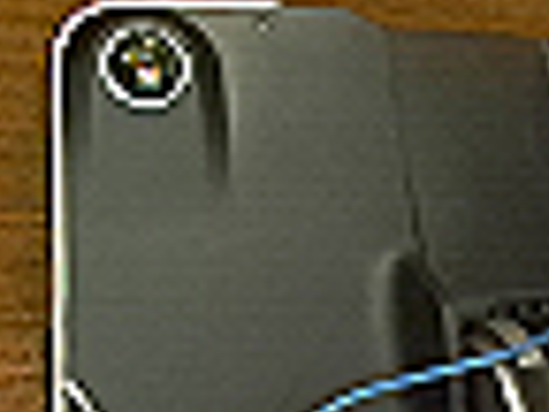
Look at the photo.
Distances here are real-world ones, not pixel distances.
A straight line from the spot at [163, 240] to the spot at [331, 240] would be 103 mm long.
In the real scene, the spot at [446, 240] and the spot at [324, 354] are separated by 133 mm, point to point.
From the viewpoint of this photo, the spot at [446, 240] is 499 mm away.
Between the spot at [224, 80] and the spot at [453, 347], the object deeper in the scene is the spot at [224, 80].
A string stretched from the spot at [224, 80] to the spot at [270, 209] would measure 94 mm.
